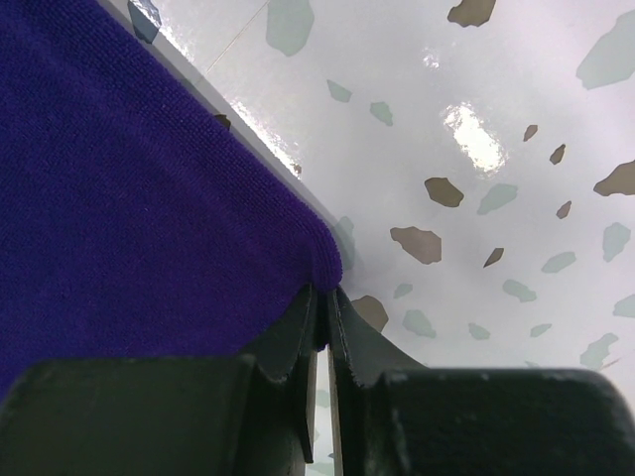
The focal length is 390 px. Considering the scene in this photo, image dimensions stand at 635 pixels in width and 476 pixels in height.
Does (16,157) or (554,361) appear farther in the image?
(554,361)

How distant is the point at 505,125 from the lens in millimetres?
116

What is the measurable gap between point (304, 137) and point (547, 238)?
3.50 inches

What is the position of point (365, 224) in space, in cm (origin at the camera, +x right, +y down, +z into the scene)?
(1.4, -0.7, 13.6)

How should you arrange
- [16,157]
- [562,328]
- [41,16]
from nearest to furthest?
[41,16] < [16,157] < [562,328]

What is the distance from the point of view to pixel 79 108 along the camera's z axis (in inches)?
4.69

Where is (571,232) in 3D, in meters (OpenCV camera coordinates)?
(0.083, -0.004, 0.131)

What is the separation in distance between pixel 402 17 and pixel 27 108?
0.384 ft

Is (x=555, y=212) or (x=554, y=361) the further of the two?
(x=554, y=361)

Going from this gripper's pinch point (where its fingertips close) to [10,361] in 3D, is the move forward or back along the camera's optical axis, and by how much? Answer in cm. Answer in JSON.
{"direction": "forward", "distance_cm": 2.8}

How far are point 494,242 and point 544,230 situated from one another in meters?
0.02

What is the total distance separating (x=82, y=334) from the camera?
0.544 ft

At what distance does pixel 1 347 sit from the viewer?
6.81 inches

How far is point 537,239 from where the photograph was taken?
5.24 inches

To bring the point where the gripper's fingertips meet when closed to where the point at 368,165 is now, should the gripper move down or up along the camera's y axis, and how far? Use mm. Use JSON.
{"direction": "up", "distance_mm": 43}

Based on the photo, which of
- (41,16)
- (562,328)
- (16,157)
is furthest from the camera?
(562,328)

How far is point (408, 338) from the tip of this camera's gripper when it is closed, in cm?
4.2

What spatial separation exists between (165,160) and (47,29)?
4.6 centimetres

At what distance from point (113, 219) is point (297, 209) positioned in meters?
0.07

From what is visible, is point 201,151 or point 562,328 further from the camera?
point 562,328

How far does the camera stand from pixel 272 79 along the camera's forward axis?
0.12m

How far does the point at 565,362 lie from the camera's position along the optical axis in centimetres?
15.8

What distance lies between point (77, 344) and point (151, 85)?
121mm

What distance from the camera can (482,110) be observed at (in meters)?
0.12

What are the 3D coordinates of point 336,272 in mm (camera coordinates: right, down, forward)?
(4, 10, 139)

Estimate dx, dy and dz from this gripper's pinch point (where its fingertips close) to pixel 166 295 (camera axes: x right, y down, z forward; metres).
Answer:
(-0.061, 0.002, 0.003)

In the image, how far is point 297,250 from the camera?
13.6 centimetres
